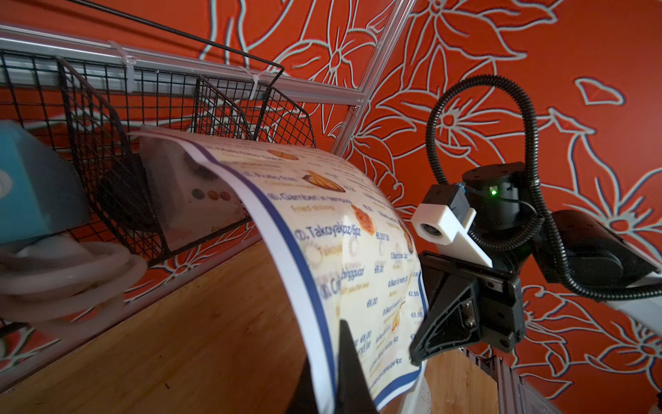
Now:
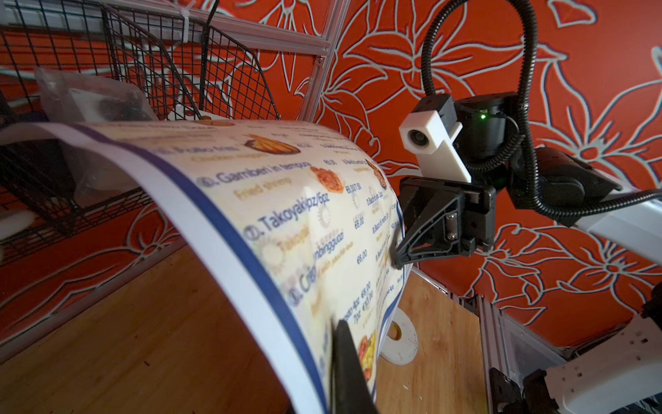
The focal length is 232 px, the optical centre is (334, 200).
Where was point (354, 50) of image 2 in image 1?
[387, 103]
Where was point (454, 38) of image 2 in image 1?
[483, 102]
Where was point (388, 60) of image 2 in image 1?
[417, 115]
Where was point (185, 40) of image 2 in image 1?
[251, 98]
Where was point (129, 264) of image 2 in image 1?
[161, 281]
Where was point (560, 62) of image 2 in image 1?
[587, 136]
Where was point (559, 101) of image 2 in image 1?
[587, 171]
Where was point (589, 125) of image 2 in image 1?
[618, 198]
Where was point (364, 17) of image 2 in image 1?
[399, 76]
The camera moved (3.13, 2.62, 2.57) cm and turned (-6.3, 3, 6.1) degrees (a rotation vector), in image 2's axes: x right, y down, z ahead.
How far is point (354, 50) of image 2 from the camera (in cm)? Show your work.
Match in image 1: (387, 103)
Lens distortion: small, but non-square pixels can throw off triangulation
Depth by eye ≈ 60.8 cm
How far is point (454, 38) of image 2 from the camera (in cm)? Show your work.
Match in image 1: (483, 102)
Lens distortion: small, but non-square pixels can throw off triangulation
Depth by eye ≈ 51.4 cm
